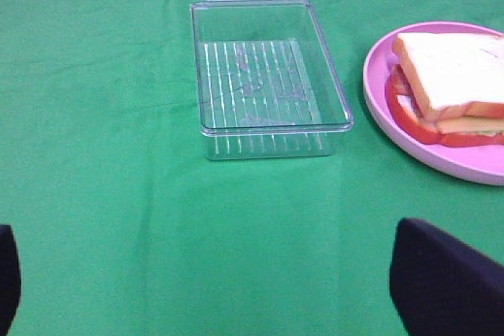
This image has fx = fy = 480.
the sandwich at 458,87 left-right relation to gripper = right
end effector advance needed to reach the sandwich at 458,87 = 32.2 centimetres
